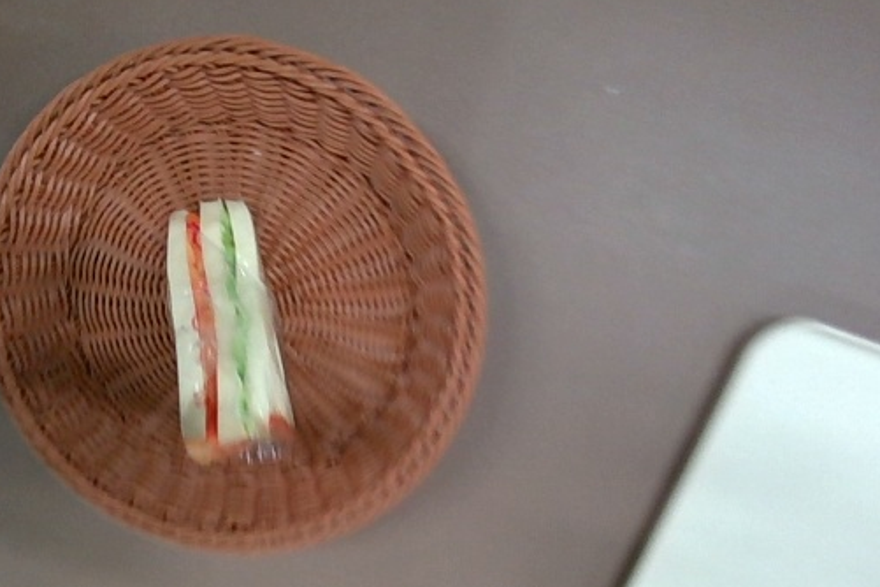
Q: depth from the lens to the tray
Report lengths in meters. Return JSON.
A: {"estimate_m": 0.45}
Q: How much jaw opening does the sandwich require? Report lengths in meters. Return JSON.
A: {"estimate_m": 0.05}
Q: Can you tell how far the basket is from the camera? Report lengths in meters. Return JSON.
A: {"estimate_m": 0.38}
